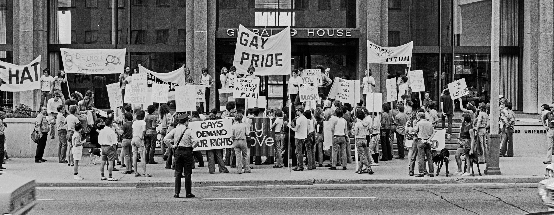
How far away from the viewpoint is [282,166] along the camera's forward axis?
1648 cm

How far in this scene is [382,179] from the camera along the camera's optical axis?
14.3 meters

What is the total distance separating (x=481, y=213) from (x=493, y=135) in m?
5.45

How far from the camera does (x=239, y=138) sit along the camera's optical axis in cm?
1512

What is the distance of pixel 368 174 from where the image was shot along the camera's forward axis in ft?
49.4

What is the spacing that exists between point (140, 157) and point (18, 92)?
8292 millimetres

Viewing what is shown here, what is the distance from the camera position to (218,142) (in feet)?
50.2

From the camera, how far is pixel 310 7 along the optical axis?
24021 millimetres

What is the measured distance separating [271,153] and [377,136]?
10.5 ft

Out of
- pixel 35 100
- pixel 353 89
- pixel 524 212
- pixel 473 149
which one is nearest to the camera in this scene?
pixel 524 212

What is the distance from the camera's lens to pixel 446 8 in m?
24.1

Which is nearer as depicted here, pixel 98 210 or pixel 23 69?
pixel 98 210

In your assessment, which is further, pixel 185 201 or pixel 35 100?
pixel 35 100

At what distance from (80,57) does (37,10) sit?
3916 millimetres

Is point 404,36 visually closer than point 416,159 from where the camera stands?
No

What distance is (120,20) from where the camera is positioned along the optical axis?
78.8 ft

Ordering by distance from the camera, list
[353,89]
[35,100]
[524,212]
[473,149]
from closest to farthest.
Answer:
[524,212], [473,149], [353,89], [35,100]

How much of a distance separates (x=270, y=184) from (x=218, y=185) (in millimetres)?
1305

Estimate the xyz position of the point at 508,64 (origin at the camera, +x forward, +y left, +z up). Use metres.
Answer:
(24.59, -10.23, 1.90)

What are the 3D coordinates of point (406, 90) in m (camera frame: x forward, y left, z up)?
(20.70, -4.84, 0.63)

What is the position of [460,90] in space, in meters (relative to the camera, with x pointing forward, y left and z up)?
(19.19, -6.34, 0.61)

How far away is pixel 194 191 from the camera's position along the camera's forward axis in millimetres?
12802

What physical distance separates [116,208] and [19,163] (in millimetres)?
8097
